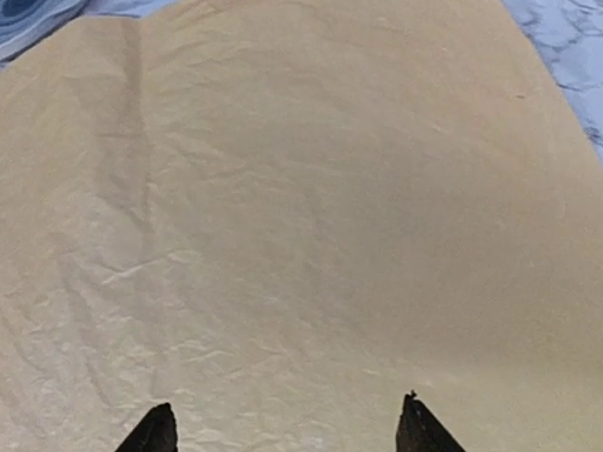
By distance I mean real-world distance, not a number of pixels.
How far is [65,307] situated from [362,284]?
0.566ft

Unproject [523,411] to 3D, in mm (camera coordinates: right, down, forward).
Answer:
(110, 93, 208)

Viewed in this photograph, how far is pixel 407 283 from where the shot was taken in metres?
0.24

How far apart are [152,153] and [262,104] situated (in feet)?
0.25

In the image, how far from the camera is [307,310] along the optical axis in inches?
9.45

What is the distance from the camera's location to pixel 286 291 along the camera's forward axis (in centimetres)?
24.5

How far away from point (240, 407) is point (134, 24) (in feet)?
0.97

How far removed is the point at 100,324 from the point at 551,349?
0.24m

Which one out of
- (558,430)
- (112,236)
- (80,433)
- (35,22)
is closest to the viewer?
(558,430)

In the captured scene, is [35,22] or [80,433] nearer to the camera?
[80,433]

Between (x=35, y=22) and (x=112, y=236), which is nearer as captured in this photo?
(x=112, y=236)

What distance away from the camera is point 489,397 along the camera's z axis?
0.21 metres

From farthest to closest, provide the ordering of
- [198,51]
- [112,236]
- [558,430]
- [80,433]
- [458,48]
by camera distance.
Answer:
[198,51] > [458,48] > [112,236] > [80,433] > [558,430]

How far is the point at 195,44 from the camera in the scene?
31.7 centimetres

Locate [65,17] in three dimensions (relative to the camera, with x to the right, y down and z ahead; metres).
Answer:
(-0.203, -0.178, 0.347)

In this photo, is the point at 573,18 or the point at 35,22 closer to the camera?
the point at 573,18

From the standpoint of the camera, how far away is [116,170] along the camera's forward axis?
0.937 ft

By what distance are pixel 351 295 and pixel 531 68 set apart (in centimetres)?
19.2

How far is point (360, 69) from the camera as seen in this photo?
0.29 meters

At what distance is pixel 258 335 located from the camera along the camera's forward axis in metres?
0.24

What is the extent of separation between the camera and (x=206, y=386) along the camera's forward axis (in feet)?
0.76

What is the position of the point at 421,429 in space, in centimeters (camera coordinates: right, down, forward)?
(2.3, 3.9, 8.3)

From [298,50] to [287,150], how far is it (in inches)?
3.07
